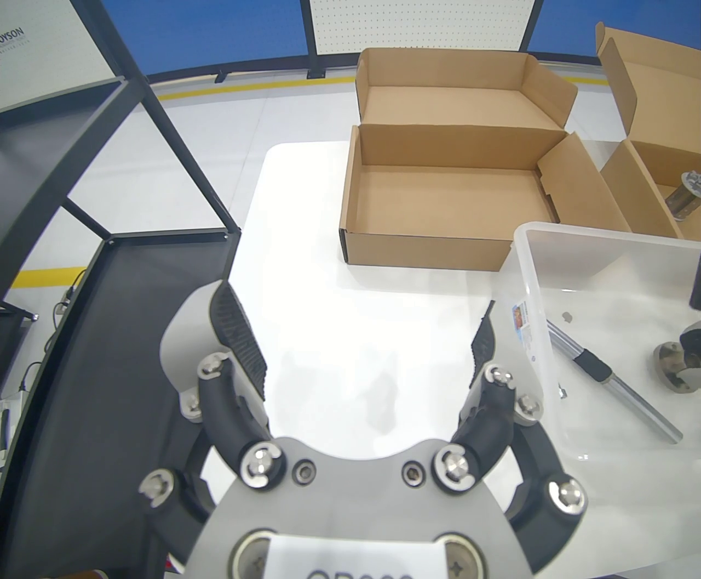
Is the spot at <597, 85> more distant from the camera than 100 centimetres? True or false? true
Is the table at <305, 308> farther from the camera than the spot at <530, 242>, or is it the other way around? table at <305, 308>
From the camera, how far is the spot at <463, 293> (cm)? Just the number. 31.9
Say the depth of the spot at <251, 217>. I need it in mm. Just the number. 398
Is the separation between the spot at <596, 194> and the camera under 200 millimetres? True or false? false
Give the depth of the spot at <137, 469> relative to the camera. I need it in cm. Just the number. 39.9
